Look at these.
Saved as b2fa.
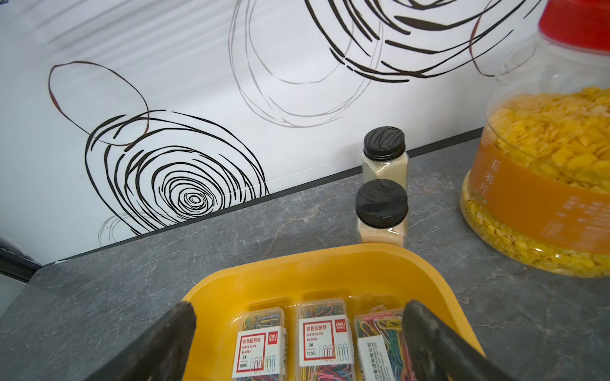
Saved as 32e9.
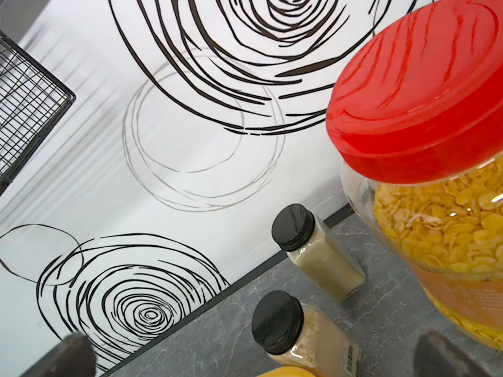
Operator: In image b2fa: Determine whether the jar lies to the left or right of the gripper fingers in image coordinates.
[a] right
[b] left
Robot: a
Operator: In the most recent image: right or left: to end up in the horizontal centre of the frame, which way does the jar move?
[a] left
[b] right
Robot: a
